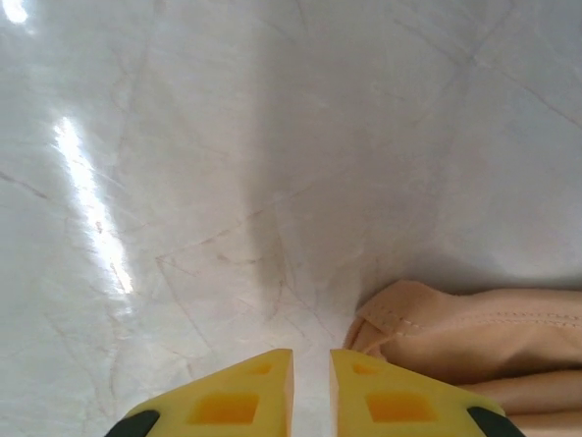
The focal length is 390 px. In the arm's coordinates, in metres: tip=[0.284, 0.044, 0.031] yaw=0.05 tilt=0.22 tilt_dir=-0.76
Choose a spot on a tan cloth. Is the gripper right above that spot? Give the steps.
Tan cloth: at (542, 352)
Spot straight below the gripper: (302, 318)
Error right in the picture ~ 0.074 m
Error up in the picture ~ -0.020 m
Picture right, in the arm's axes = (cos(yaw), sin(yaw)) = (cos(0.05), sin(0.05)) = (0.999, 0.050)
Picture up, in the arm's axes = (-sin(yaw), cos(yaw)) = (-0.050, 0.999)
Move = error right * picture right + error up * picture up = 0.074 * (0.999, 0.050) + (-0.020) * (-0.050, 0.999) = (0.075, -0.016) m
New position = tip + move = (0.284, 0.044) + (0.075, -0.016) = (0.359, 0.028) m
Distance to move = sqrt(0.075**2 + (-0.016)**2) = 0.077 m
Lined up (within 0.02 m)? 0.077 >= 0.02, so no
